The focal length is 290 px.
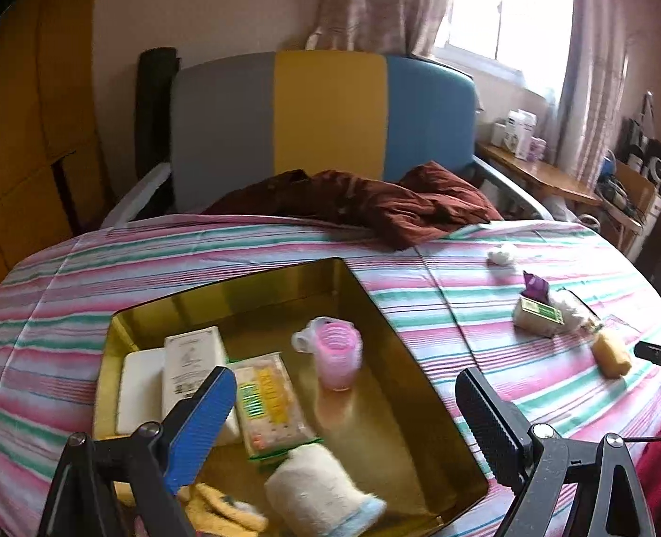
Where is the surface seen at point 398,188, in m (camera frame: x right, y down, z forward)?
(0.111, -0.133, 0.455)

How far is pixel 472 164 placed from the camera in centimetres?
99.7

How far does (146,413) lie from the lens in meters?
0.20

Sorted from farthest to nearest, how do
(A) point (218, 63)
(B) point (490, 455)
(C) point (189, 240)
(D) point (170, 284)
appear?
1. (A) point (218, 63)
2. (C) point (189, 240)
3. (D) point (170, 284)
4. (B) point (490, 455)

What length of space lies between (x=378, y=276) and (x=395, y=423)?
203 mm

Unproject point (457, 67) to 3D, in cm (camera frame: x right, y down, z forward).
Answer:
(59.0, -98.9, 104.5)

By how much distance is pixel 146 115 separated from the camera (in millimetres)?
812

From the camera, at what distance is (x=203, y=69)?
750 millimetres

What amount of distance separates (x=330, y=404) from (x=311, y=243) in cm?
25.7

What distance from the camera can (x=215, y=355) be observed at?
0.22 meters

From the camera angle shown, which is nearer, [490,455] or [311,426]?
[490,455]

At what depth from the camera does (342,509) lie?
0.429 feet

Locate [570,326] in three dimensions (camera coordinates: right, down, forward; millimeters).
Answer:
(348, 78, 305)

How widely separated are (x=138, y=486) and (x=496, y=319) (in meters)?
0.40

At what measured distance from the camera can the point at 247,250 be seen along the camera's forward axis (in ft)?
1.40

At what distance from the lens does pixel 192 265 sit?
397 millimetres

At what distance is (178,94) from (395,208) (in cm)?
88.4

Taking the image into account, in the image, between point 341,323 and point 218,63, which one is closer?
point 341,323

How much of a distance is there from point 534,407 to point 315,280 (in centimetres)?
29.0

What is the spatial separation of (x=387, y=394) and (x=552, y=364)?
0.748 ft

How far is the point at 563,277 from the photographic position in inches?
16.57

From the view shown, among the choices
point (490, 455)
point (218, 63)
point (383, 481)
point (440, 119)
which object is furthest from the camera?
point (440, 119)

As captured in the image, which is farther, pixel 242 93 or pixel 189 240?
pixel 242 93
